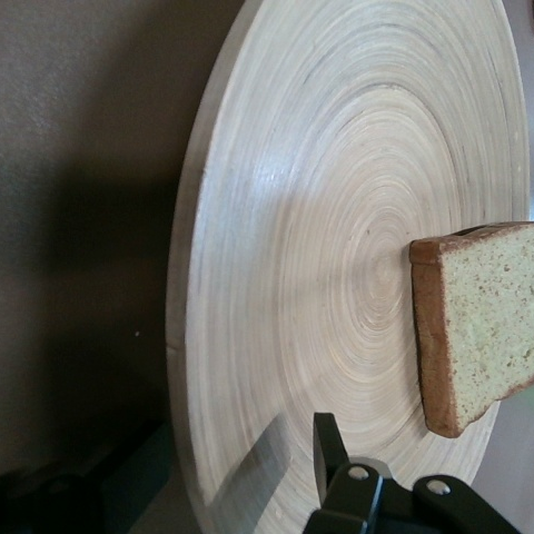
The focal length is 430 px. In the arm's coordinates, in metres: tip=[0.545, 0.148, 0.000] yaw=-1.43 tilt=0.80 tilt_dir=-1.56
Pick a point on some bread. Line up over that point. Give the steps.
Bread: at (491, 288)
Where the gripper would land: (238, 434)
Gap right in the image ≈ 0.173 m
Gap up in the image ≈ 0.032 m
Image right, in the arm's axes = (cos(yaw), sin(yaw)) = (cos(-1.43), sin(-1.43)) = (0.140, -0.990)
Image up, in the arm's axes = (-sin(yaw), cos(yaw)) = (0.990, 0.140)
Move = gap right · image right + gap up · image up = 0.173 · (0.140, -0.990) + 0.032 · (0.990, 0.140) = (0.056, -0.167) m
Target = tip + move = (0.545, 0.148) + (0.056, -0.167) = (0.601, -0.019) m
Length of the move = √(0.056² + (-0.167)²) = 0.176 m
Already lined up (within 0.02 m)? 0.176 ≥ 0.02, so no
